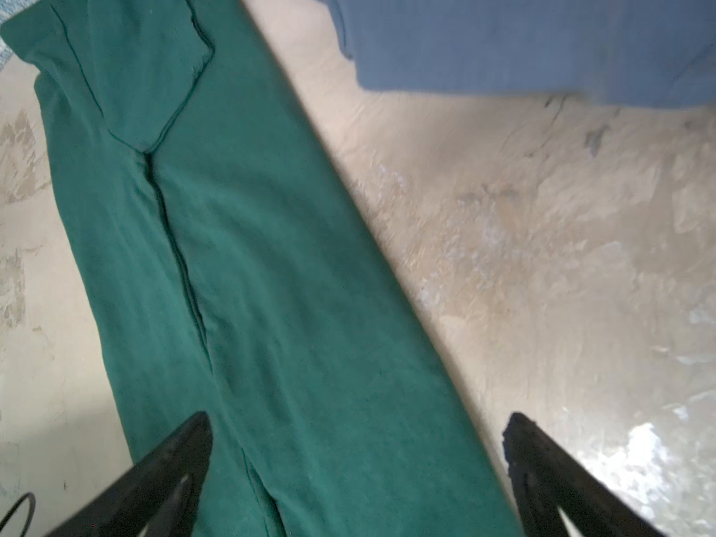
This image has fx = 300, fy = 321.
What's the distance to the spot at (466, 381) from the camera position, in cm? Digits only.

14.8

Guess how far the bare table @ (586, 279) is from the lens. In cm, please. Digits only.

13.0

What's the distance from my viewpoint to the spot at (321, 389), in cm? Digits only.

17.5

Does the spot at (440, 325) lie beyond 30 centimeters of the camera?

no

